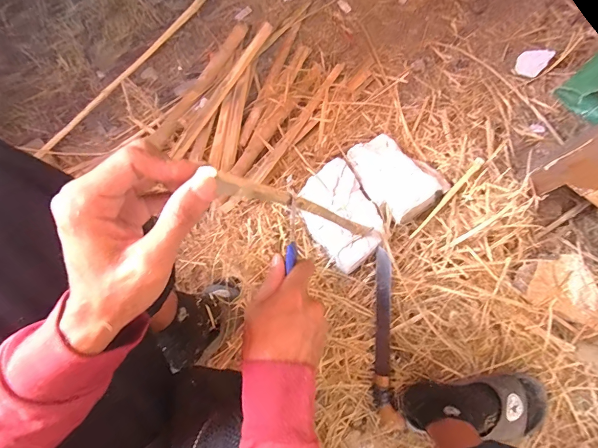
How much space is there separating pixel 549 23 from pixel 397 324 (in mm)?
932

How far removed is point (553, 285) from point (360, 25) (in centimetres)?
80.1

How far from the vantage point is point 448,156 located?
809 mm

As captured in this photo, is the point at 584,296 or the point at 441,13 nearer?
the point at 584,296

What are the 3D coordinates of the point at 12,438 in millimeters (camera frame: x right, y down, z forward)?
(-191, 143, 241)

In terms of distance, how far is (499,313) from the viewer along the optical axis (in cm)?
68.5

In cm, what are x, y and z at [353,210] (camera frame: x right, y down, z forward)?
(10.9, -2.7, 72.0)

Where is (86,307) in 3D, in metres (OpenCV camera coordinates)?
(-0.129, 0.051, 0.219)

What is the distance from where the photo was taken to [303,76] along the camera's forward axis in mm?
910

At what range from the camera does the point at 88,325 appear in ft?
0.737

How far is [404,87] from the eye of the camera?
919mm

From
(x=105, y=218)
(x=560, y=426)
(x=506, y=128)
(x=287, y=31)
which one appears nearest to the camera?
(x=105, y=218)

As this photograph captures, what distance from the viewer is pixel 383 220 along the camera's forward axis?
2.325ft

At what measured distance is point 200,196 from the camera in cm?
21.7

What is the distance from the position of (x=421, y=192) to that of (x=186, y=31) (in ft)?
2.433

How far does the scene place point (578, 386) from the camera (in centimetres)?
67.6

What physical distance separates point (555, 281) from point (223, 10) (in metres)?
1.043

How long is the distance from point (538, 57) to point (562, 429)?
2.813 ft

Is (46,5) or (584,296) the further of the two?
(46,5)

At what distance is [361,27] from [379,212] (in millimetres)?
588

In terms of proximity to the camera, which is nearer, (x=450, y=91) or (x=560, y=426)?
(x=560, y=426)

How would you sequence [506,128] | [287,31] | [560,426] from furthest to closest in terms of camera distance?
[287,31], [506,128], [560,426]

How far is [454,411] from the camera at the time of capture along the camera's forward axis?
55.7 centimetres
